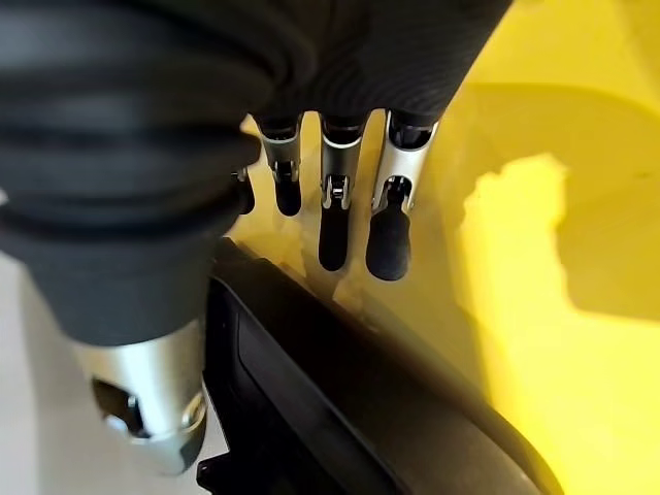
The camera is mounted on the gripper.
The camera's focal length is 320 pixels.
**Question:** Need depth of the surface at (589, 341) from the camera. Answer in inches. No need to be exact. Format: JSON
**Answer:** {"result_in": 4}

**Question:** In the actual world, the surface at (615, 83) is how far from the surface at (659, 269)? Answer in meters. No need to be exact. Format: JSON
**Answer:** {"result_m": 0.05}

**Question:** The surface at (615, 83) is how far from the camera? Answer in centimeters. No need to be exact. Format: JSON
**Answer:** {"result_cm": 9}

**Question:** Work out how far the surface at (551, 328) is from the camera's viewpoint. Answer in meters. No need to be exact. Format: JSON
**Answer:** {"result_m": 0.10}

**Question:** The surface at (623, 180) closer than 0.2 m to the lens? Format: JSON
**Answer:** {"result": true}

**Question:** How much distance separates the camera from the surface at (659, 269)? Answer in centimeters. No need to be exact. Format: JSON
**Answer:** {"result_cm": 8}

